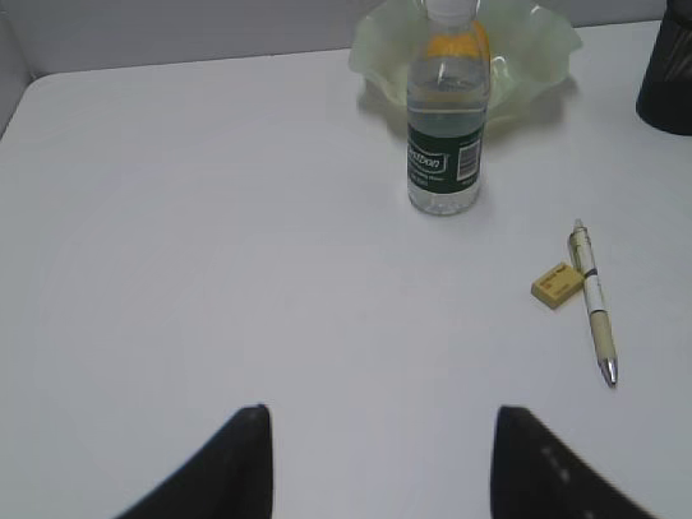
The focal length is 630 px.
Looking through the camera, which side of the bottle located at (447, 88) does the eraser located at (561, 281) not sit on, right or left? Left
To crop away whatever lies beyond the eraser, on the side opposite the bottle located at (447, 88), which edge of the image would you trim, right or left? Right
